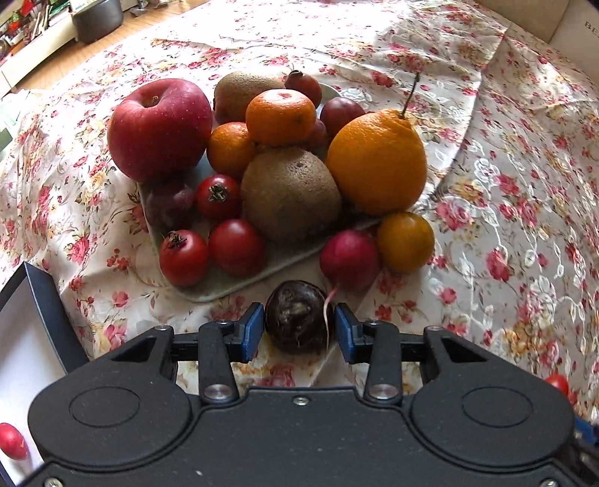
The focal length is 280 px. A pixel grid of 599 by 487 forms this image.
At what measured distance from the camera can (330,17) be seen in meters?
0.31

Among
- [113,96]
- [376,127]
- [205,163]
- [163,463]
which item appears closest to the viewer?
[163,463]

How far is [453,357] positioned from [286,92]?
0.16m

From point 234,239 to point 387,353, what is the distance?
10.7cm

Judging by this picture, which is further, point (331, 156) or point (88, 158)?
point (88, 158)

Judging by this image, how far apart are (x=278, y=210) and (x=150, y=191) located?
0.303ft

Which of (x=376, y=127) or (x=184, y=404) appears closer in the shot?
(x=184, y=404)

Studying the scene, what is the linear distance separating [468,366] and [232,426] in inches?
2.50

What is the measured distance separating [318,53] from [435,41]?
0.21 m

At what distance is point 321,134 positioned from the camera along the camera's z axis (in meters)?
0.18

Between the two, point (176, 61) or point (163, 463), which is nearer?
point (163, 463)

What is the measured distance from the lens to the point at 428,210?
0.633 feet

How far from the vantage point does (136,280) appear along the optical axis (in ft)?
0.53

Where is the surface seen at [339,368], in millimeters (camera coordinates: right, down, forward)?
(22, 73, 153)

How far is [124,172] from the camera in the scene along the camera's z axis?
0.506ft

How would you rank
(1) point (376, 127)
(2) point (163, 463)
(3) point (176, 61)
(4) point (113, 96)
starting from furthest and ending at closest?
(3) point (176, 61)
(4) point (113, 96)
(1) point (376, 127)
(2) point (163, 463)

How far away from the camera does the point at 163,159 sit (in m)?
0.15

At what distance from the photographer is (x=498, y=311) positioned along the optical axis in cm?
16.2

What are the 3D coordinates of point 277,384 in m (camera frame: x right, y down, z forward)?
(-0.014, 0.081, 0.148)

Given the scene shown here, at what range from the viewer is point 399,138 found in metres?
0.14

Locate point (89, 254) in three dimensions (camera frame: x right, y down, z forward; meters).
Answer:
(-0.156, 0.008, 0.161)

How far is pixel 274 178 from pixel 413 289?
0.11 metres

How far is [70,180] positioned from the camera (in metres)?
0.19
